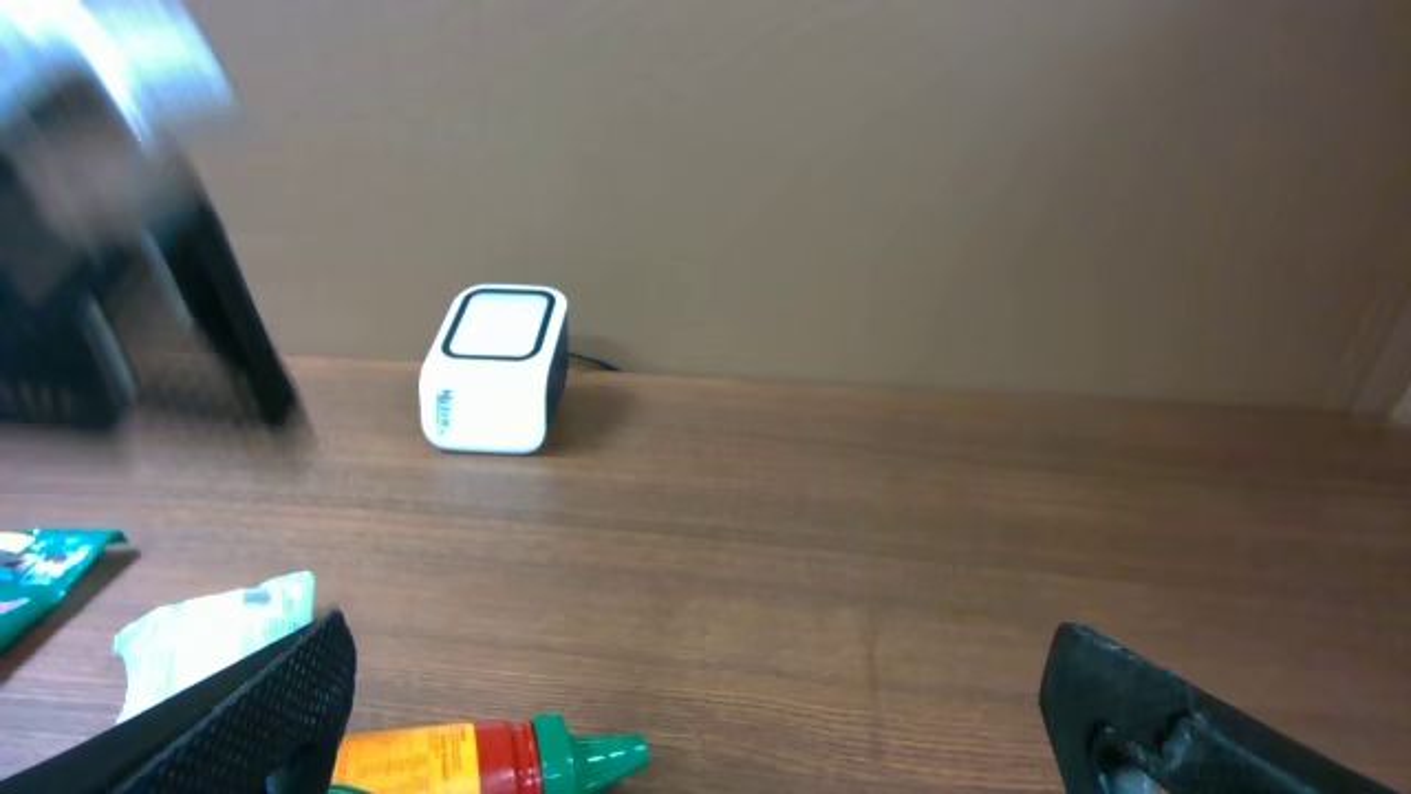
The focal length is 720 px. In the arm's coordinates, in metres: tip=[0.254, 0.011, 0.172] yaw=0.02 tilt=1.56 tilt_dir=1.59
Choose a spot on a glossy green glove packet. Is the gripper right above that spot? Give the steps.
Glossy green glove packet: at (47, 554)
Spot straight below the gripper: below the picture
Offset right in the picture ≈ -0.335 m
Offset up in the picture ≈ 0.227 m
Picture right, in the arm's axes = (cos(yaw), sin(yaw)) = (cos(0.02), sin(0.02)) = (1.000, 0.020)
Picture up, in the arm's axes = (-sin(yaw), cos(yaw)) = (-0.020, 1.000)
Move = offset right × picture right + offset up × picture up = -0.335 × (1.000, 0.020) + 0.227 × (-0.020, 1.000) = (-0.340, 0.220) m
New position = tip + move = (0.254, 0.011) + (-0.340, 0.220) = (-0.086, 0.231) m
Distance to move = √((-0.340)² + 0.220²) = 0.405 m
Lined up (within 0.02 m)? 0.405 ≥ 0.02, so no
